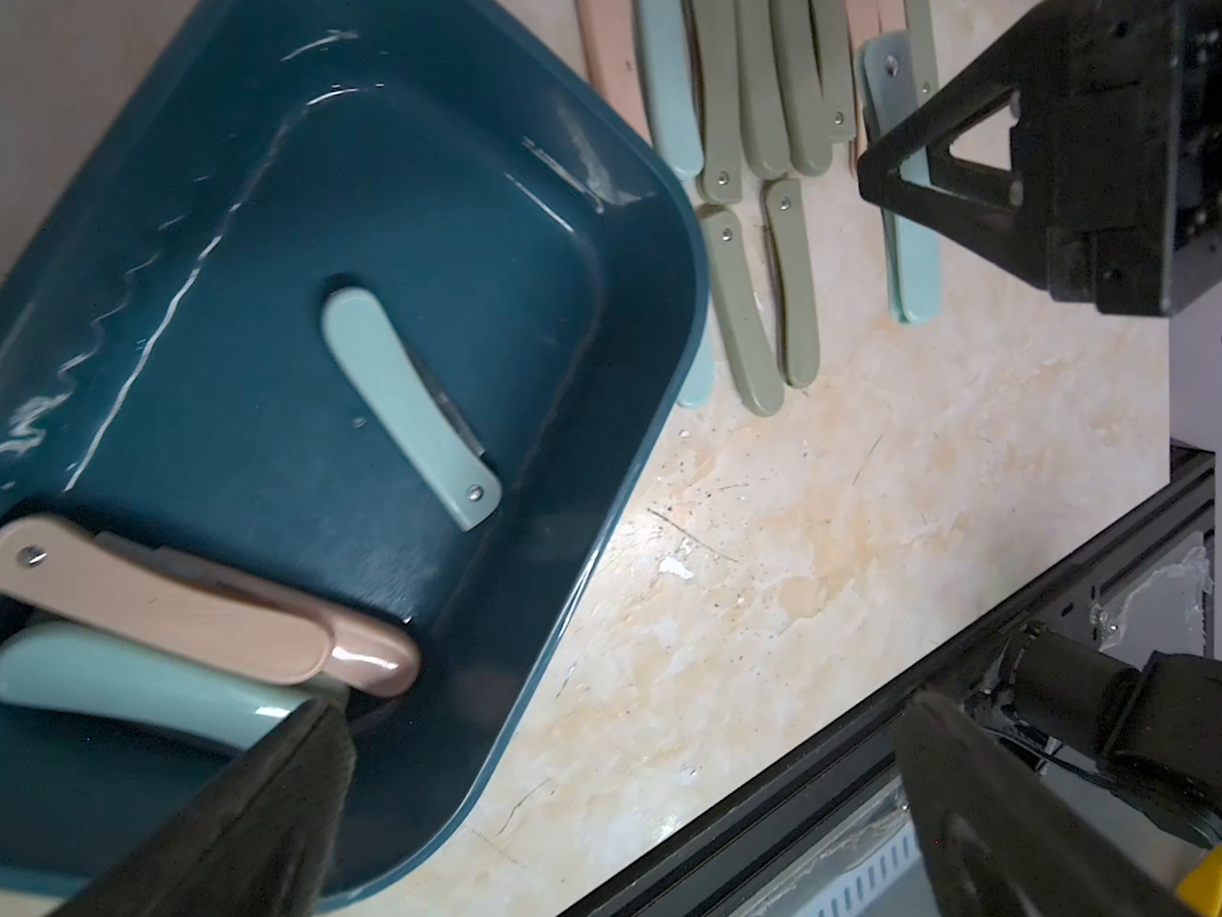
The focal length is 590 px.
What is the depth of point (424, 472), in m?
0.224
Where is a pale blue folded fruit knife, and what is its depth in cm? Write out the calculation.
Position in the image: (410, 406)
Edge pixels: (331, 293), (486, 517)
Apparent size = sqrt((486 - 331)^2 + (517 - 293)^2) = 272 px
Real size: about 9.7 cm
Distance = focal length * real size / apparent size = 590 * 9.7 / 272 = 21.0 cm
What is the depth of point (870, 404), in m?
0.350
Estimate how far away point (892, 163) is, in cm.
20.9
